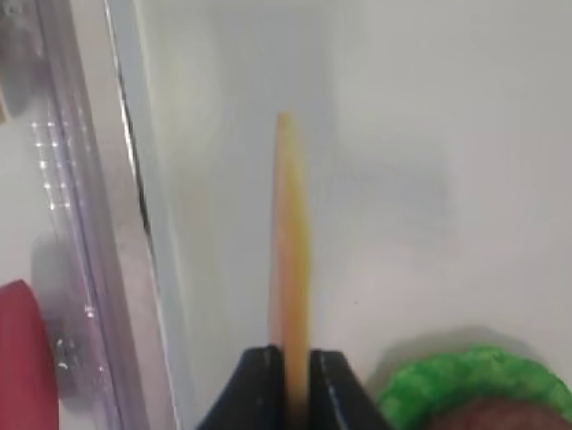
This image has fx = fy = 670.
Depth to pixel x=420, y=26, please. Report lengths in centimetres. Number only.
28.5
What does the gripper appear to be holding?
A thin yellow-orange item
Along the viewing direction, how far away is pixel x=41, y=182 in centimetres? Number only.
26.7
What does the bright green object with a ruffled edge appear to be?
It appears to be a piece of lettuce, possibly a toy one.
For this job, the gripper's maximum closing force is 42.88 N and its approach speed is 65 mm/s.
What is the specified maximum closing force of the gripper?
42.88 N
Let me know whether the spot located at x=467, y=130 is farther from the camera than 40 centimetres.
no
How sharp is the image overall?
Somewhat soft and blurry
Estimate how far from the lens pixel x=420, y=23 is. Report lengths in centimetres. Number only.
28.4
